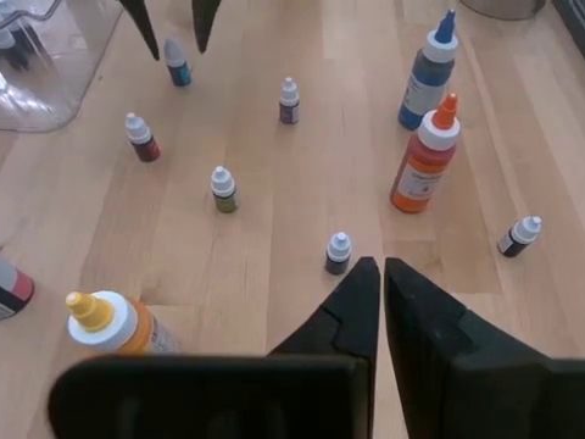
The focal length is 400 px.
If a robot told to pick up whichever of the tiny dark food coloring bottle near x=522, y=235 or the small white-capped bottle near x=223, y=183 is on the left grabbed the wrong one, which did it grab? the tiny dark food coloring bottle
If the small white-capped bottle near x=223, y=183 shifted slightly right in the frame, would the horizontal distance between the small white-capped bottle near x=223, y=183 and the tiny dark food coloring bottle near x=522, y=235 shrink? yes
